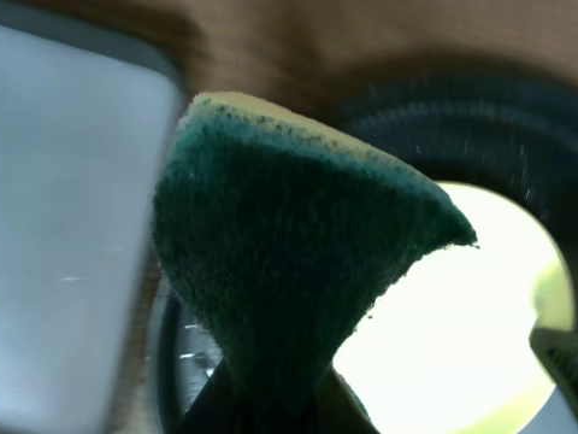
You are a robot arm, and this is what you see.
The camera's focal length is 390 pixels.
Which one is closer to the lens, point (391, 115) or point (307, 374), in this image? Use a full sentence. Out of point (391, 115) and point (307, 374), closest to the camera is point (307, 374).
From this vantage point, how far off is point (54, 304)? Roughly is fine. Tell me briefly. The distance between the lens and point (54, 304) is 23 cm.
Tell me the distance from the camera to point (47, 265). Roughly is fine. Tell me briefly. The range from the camera to point (47, 265) is 23 cm.
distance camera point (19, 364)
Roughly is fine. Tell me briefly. Judging by eye, point (19, 364) is 24 cm from the camera.
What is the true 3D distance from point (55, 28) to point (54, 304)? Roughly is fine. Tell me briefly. The Euclidean distance from point (55, 28) to point (54, 304) measures 16 cm.
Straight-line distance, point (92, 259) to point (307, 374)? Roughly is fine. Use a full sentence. Point (307, 374) lies at a distance from point (92, 259) of about 20 cm.
